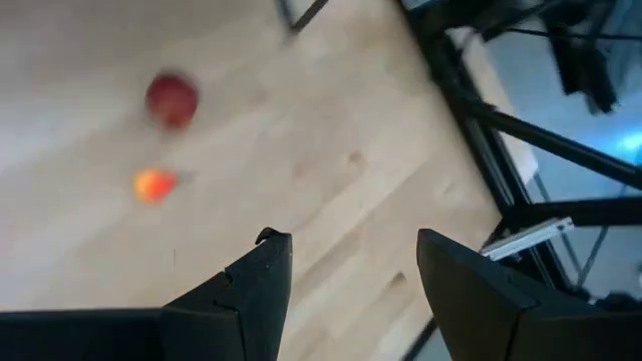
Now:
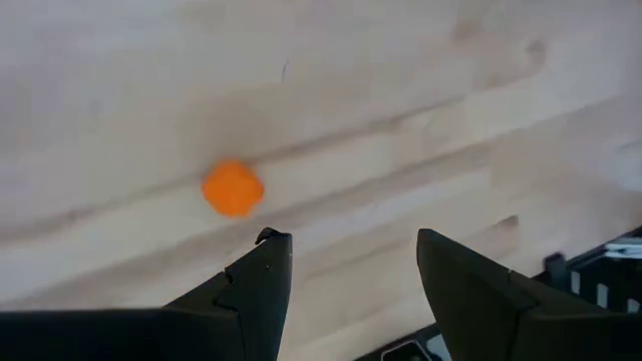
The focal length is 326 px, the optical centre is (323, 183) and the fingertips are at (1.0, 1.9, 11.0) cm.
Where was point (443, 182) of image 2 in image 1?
[334, 274]
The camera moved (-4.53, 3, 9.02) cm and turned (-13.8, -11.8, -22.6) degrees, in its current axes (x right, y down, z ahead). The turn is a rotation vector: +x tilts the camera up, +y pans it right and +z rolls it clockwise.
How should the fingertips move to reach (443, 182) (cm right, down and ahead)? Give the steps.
Same point in image 1: (334, 274)
Lens distortion: small
Without the rotation = (334, 274) rotated by (13.8, 11.8, 22.6) degrees = (379, 206)
Parallax in x = 379 - 443 = -64 px
Pixels from centre = 379 - 323 = 56 px
Depth = (focal length * move right - pixels from centre * move ahead) / parallax = (326 * (-4.53) - 56 * 9.02) / (-64) = (-1476.78 - 505.12) / (-64) = -1981.9 / (-64) = 31.0 cm
Right of the camera ~ 11.5 cm
Down from the camera ~ -0.2 cm
Offset = (right, down, depth) - fingertips = (11.5, -0.2, 31.0) - (1.0, 1.9, 11.0) = (10.5, -2.1, 20.0) cm
Between the fingers? no
